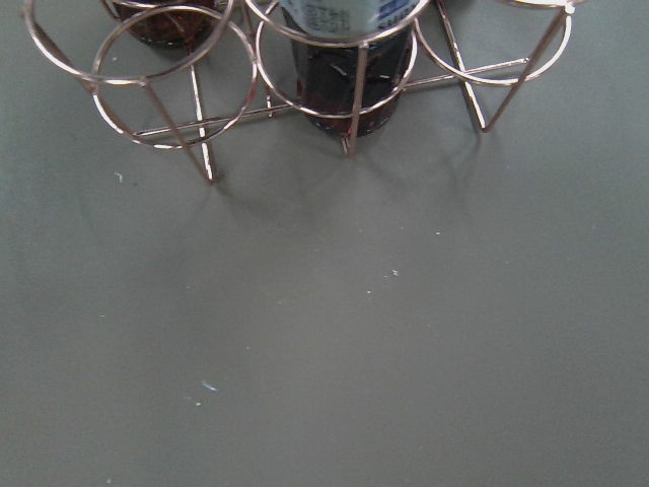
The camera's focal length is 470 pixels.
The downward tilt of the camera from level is 76 degrees.
